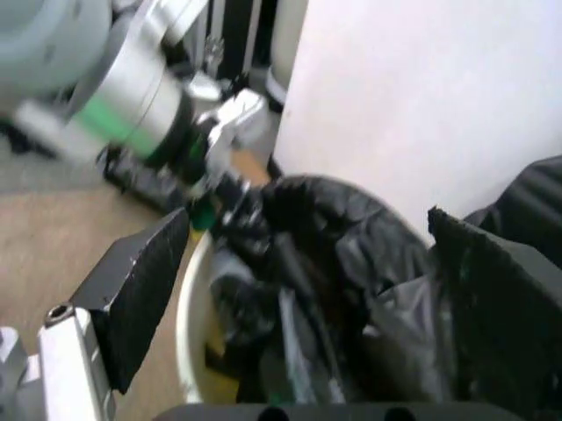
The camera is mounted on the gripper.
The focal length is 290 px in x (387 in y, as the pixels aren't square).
Depth to point <486, 49>, please. (Unit: cm) Roughly is fine. Spell it out.
Forty-five centimetres

From the camera, how far is point <438, 50>? (Unit: cm) Roughly is fine. Spell it out.
Fifty-one centimetres

Point <460, 126> further away than point <234, 35>? True or false?
False

Looking at this photo, is point <529, 103> or point <471, 146> farther from where the picture was taken?
Point <471, 146>

Distance from camera to point <508, 40>: does it exceed 25 centimetres? True or false?
True

How far apart are point <460, 126> and point <486, 49> in real space, point to point? (Unit: cm) Roughly is fine. Spell it out.
Nine centimetres

Judging from the image, how far is point <438, 50> from point <471, 146>? (Unit: cm) Roughly is fine. Spell it out.
Fourteen centimetres

